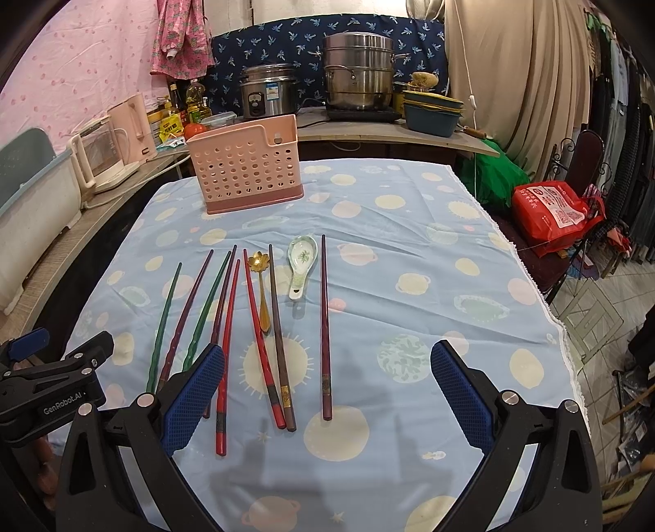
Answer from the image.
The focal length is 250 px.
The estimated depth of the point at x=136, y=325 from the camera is 24.8cm.
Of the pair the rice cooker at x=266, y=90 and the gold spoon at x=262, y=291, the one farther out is the rice cooker.
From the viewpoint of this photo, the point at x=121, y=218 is 55.2cm away.
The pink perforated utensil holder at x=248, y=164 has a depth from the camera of 37.4cm.
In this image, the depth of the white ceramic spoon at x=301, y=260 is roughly 31.3cm.
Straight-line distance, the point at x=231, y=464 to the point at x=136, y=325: 21.0cm.
